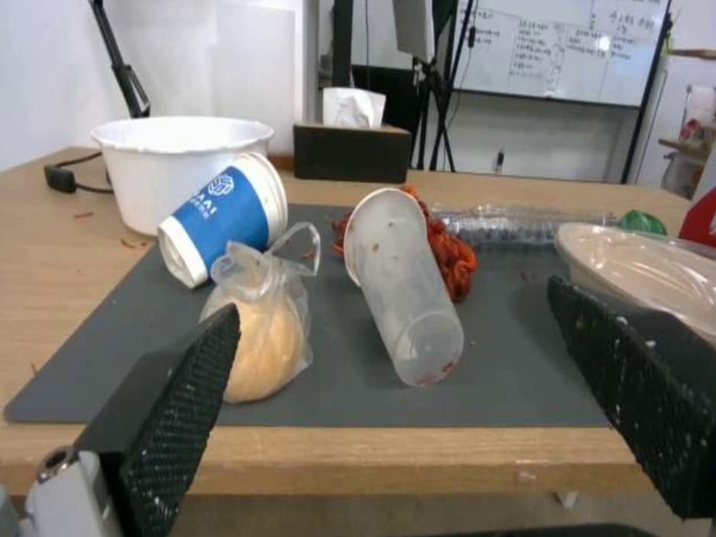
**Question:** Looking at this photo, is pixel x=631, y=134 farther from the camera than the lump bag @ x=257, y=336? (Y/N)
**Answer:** Y

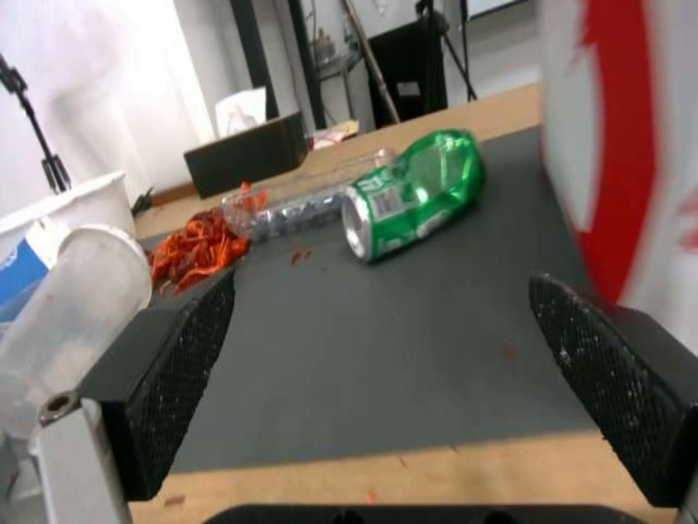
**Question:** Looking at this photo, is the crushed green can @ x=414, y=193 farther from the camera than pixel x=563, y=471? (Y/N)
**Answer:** Y

